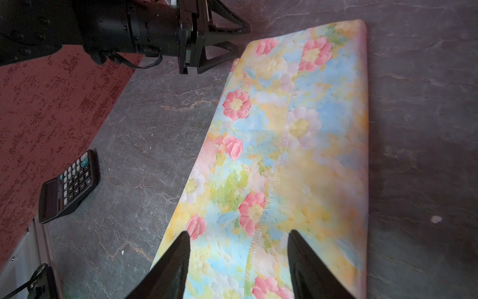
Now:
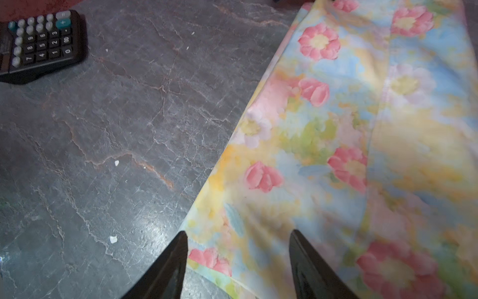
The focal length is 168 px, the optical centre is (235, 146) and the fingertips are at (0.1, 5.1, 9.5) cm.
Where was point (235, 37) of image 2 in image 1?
[176, 125]
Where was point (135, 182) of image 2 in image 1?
[133, 264]
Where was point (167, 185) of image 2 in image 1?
[150, 260]
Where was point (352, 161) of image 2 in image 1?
[255, 205]
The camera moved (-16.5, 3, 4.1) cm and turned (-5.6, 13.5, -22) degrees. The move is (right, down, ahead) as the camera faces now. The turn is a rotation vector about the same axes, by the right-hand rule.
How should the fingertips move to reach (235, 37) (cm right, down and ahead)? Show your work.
Match in image 1: (176, 125)
Lens distortion: small
Corrected for the turn = (176, 125) rotated by (5.6, -13.5, 22) degrees = (143, 73)
Shift in x = 143 - 235 = -92 px
Pixels from centre = 143 - 235 = -92 px
Depth = (focal length * move right - pixels from centre * move ahead) / shift = (168 * (-16.5) - (-92) * 4.1) / (-92) = (-2772 - (-377.2)) / (-92) = -2394.8 / (-92) = 26.0 cm
Right of the camera: about 0.0 cm
Down from the camera: about -15.8 cm
Offset = (right, down, depth) - fingertips = (0.0, -15.8, 26.0) - (0.1, 5.1, 9.5) = (-0.1, -20.9, 16.5) cm
Between the fingers? no
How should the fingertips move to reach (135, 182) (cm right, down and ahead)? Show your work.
Match in image 1: (133, 264)
Lens distortion: small
Corrected for the turn = (133, 264) rotated by (5.6, -13.5, 22) degrees = (34, 203)
Shift in x = 34 - 135 = -101 px
Pixels from centre = 34 - 235 = -201 px
Depth = (focal length * move right - pixels from centre * move ahead) / shift = (168 * (-16.5) - (-201) * 4.1) / (-101) = (-2772 - (-824.1)) / (-101) = -1947.9 / (-101) = 19.3 cm
Right of the camera: about -11.6 cm
Down from the camera: about 3.8 cm
Offset = (right, down, depth) - fingertips = (-11.6, 3.8, 19.3) - (0.1, 5.1, 9.5) = (-11.7, -1.3, 9.8) cm
Between the fingers? no
